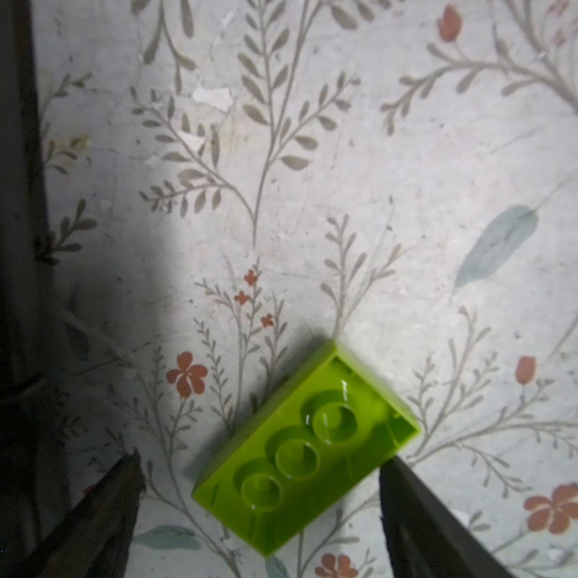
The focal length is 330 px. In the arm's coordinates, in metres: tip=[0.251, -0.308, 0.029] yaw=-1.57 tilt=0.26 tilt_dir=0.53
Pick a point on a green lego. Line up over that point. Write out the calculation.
Green lego: at (333, 424)
Where the gripper would land: (258, 464)
Error right in the picture ~ 0.022 m
Error up in the picture ~ 0.014 m
Picture right, in the arm's axes = (cos(yaw), sin(yaw)) = (cos(-1.57), sin(-1.57)) = (0.001, -1.000)
Picture up, in the arm's axes = (-sin(yaw), cos(yaw)) = (1.000, 0.001)
Move = error right * picture right + error up * picture up = 0.022 * (0.001, -1.000) + 0.014 * (1.000, 0.001) = (0.014, -0.022) m
Goal = tip + move = (0.251, -0.308) + (0.014, -0.022) = (0.265, -0.330) m
Distance to move = sqrt(0.014**2 + (-0.022)**2) = 0.026 m
Lined up before moving (within 0.02 m)? 0.026 >= 0.02, so no
